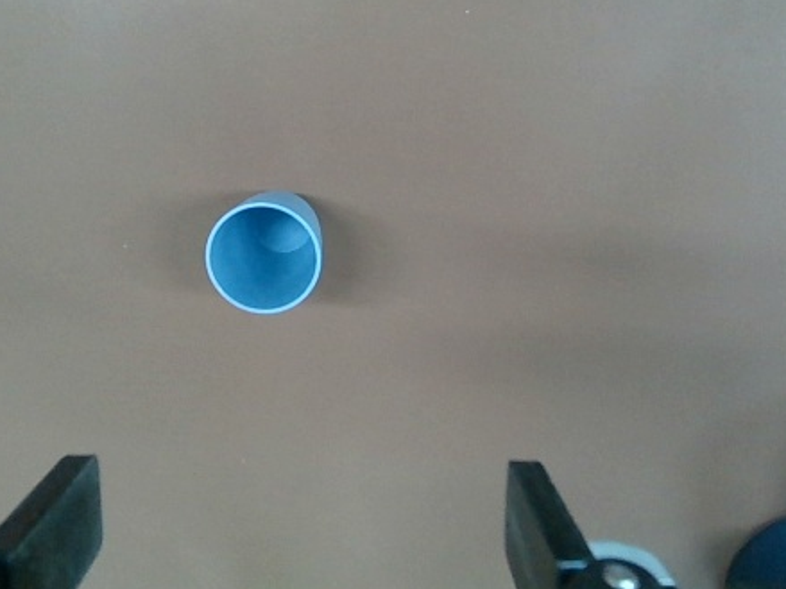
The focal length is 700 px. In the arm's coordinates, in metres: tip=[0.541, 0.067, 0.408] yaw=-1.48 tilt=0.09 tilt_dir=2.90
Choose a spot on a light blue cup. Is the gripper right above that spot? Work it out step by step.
Light blue cup: pixel (265, 244)
Where the gripper would land: (352, 195)
Error right in the picture ≈ -0.072 m
Error up in the picture ≈ -0.040 m
Picture right, in the arm's axes = (cos(yaw), sin(yaw)) = (cos(-1.48), sin(-1.48)) = (0.091, -0.996)
Picture up, in the arm's axes = (-sin(yaw), cos(yaw)) = (0.996, 0.091)
Move = error right × picture right + error up × picture up = -0.072 × (0.091, -0.996) + (-0.040) × (0.996, 0.091) = (-0.046, 0.068) m
New position = tip + move = (0.541, 0.067) + (-0.046, 0.068) = (0.495, 0.135) m
Distance to move = √((-0.046)² + 0.068²) = 0.082 m
Lined up (within 0.02 m)? 0.082 ≥ 0.02, so no
